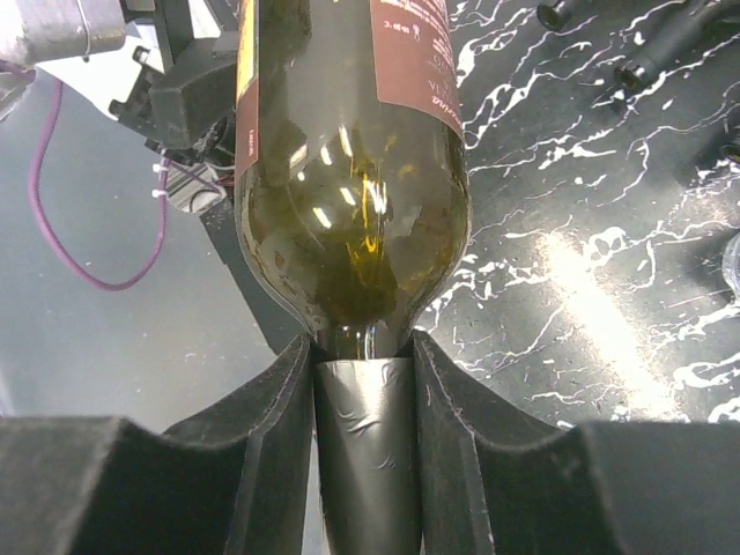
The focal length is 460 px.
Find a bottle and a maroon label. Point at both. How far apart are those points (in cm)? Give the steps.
Bottle: at (353, 207), depth ≈ 11.2 cm
Maroon label: at (414, 63), depth ≈ 12.0 cm
Offset across the image ≈ 4.3 cm
Depth offset = 12.0 − 11.2 = 0.8 cm
Distance = √(offset across the image² + depth offset²) = √(4.3² + 0.8²) = 4.4 cm
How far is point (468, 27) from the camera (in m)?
0.437
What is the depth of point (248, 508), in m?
0.061
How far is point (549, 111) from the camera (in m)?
0.414
